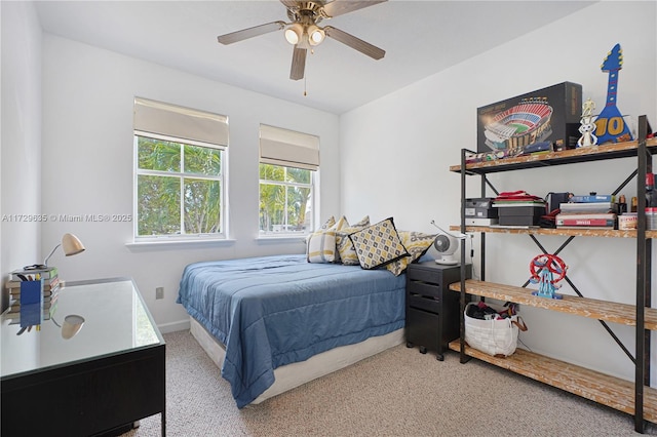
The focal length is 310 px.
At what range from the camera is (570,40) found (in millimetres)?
2320

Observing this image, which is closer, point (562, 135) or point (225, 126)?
point (562, 135)

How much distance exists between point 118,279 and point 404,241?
2392 millimetres

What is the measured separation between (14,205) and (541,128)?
130 inches

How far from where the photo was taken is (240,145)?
3605 millimetres

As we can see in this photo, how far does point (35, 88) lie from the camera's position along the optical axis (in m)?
2.26

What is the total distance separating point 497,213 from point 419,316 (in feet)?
3.45

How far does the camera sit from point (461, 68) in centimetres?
301

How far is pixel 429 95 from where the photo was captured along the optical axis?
3.30 meters

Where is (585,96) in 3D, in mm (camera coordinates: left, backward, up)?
(-1892, -2250, 895)

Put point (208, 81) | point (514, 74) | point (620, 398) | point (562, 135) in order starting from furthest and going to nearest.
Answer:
point (208, 81), point (514, 74), point (562, 135), point (620, 398)

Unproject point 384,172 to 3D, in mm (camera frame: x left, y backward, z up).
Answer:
(-703, -3840, 574)

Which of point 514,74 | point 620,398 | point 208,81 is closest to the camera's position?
point 620,398

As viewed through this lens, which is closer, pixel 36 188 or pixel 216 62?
pixel 36 188

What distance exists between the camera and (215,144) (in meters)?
3.41

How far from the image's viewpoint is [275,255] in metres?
3.75

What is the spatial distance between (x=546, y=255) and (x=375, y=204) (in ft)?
6.87

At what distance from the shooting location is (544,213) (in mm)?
2176

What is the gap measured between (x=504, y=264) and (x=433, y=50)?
202cm

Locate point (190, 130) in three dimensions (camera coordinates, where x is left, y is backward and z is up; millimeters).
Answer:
(1464, -3242, 931)

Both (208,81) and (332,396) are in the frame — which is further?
(208,81)

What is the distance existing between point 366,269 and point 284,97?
247 cm

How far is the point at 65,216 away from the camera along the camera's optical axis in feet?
8.66
